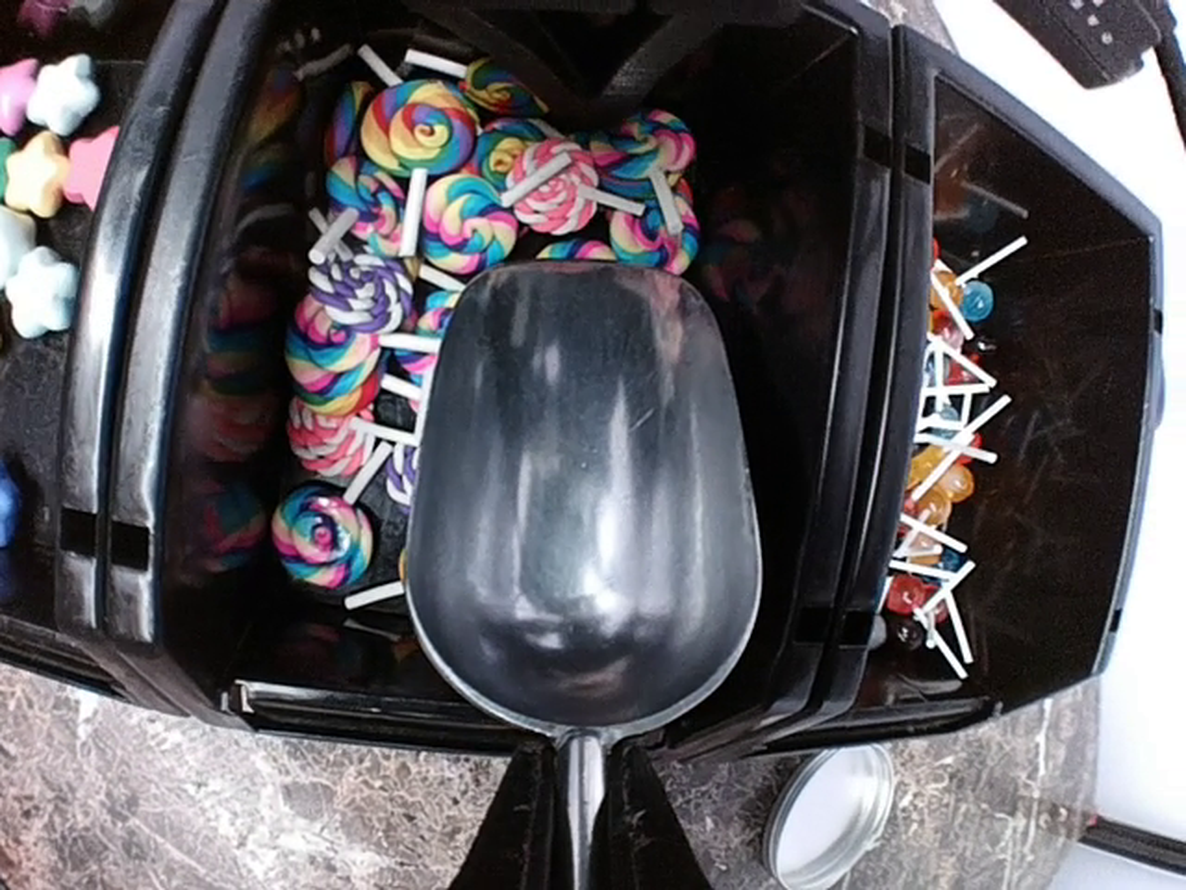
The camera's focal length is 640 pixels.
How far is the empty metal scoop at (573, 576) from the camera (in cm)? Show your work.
Real size ≈ 5.7 cm
Edges: (406, 576), (760, 576)
Size in the image = 760 - 406 = 354 px
Depth = focal length · real size / size in the image = 640 · 5.7 / 354 = 10.3 cm
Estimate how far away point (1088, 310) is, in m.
0.155
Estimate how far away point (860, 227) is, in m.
0.100
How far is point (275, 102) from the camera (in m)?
0.091
